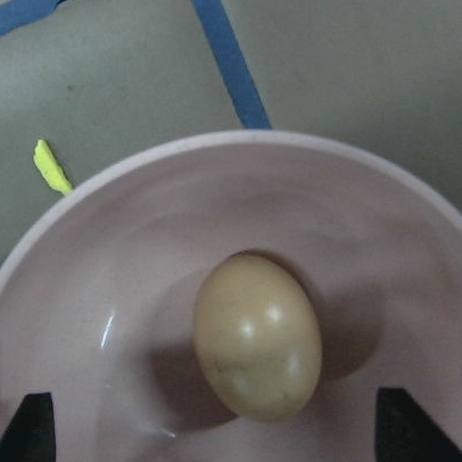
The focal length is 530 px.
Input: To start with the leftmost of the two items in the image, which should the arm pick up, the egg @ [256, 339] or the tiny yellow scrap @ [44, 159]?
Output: The tiny yellow scrap.
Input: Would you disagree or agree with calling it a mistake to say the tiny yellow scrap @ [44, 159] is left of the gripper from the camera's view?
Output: Disagree.
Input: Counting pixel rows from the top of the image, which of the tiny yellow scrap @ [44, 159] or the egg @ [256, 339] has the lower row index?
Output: The tiny yellow scrap.
